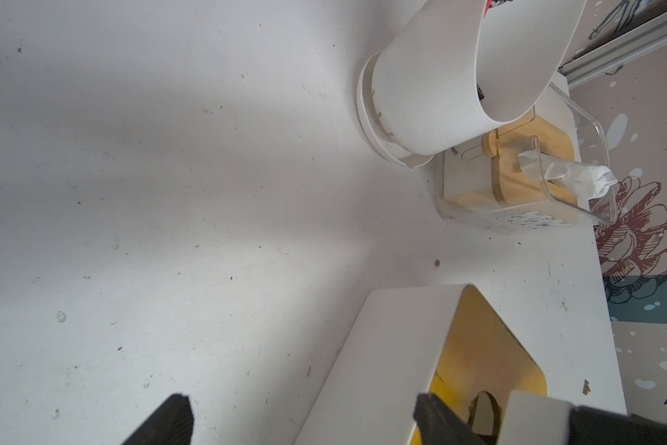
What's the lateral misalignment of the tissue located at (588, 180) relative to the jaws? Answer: 9.5 inches right
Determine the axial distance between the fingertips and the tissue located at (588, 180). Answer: 7.2 inches
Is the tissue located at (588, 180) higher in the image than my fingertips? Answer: yes
